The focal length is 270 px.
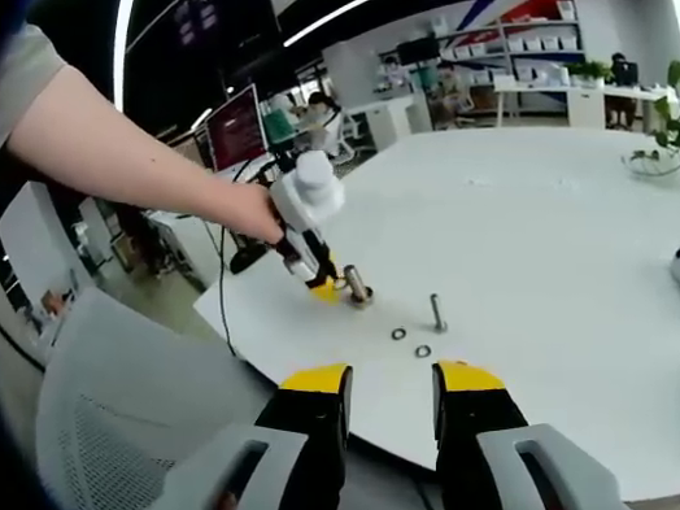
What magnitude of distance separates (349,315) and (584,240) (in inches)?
15.61

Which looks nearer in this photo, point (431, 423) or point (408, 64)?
point (431, 423)

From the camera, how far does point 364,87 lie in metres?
5.427

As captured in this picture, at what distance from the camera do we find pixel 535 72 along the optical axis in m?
3.157

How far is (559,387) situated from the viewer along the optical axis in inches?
7.27

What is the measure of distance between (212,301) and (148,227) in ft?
12.435

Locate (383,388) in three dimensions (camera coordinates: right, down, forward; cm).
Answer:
(4.5, 15.1, 28.2)

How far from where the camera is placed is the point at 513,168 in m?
0.589

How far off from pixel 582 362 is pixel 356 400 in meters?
0.255

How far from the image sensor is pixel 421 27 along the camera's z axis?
4027 mm

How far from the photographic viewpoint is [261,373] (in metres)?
0.372

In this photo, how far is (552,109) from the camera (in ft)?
10.584

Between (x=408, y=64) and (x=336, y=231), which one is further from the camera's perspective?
(x=408, y=64)

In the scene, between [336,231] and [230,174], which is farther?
[230,174]

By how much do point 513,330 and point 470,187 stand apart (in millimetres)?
417

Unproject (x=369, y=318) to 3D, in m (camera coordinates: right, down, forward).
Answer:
(0.040, 0.090, 0.379)

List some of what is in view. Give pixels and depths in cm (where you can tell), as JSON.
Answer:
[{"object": "stud", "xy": [358, 286], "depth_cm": 38.6}, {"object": "grey mesh chair", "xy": [112, 413]}]

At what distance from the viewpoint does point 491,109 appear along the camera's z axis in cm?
395.2
